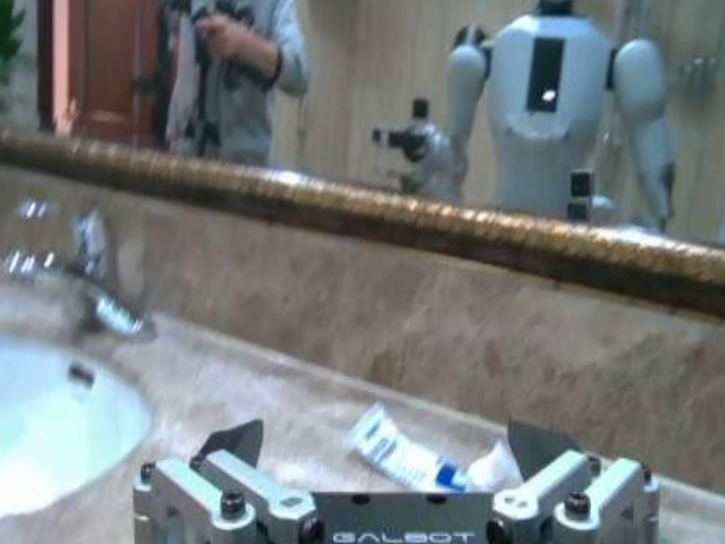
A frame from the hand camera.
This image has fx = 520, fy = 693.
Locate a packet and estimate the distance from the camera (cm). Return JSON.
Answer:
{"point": [401, 451], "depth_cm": 49}
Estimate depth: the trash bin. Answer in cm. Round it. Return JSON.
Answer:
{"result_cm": null}
